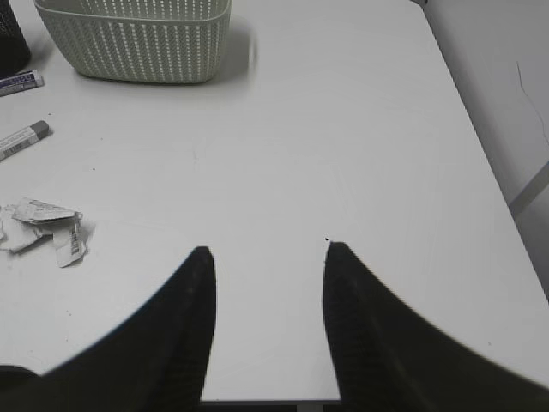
> Depth comparison between pixel (460, 113) and pixel (89, 231): which is farther? Tell me briefly.
Probably pixel (460, 113).
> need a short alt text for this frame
Gripper over a mostly empty white table
> Does the camera see pixel (100, 60) at a greater distance than pixel (362, 226)? (yes/no)
yes
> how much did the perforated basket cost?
Can't tell its price from a photo
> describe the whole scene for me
Two dark gripper fingers reach over a white tabletop that is mostly clear. A grey-green perforated basket sits at the far edge, with two marker-like sticks and some crumpled pale scraps along the left side. Parts of dark objects are cut off at the left edge, and a pale wall or panel is on the right.
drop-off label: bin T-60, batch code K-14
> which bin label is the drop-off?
T-60
> Distance of pixel (512, 33) from camera < 0.9 m? (yes/no)
yes
> Where along the depth axis is the basket at (136, 39), counting from the camera? Tell me briefly.
Around 0.448 m.
